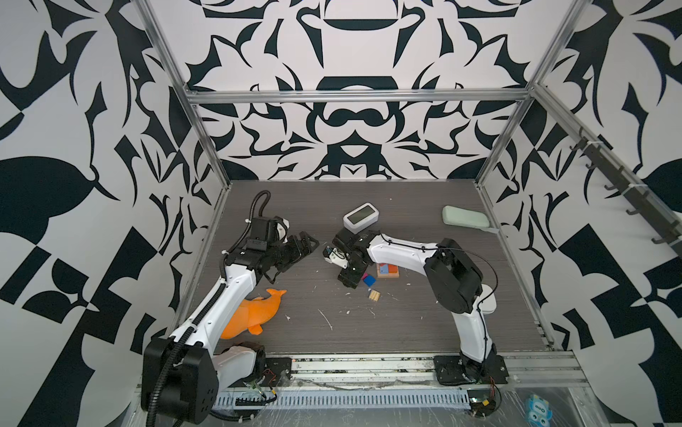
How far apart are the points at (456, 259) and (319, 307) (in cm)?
49.6
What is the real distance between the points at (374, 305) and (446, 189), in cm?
67.0
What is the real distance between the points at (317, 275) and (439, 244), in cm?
50.4
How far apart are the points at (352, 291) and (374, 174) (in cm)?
57.4
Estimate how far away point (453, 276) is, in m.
0.56
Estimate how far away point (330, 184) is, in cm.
125.5
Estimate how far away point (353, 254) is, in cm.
70.8
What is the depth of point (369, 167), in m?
1.23
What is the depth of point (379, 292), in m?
0.89
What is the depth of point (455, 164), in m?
1.22
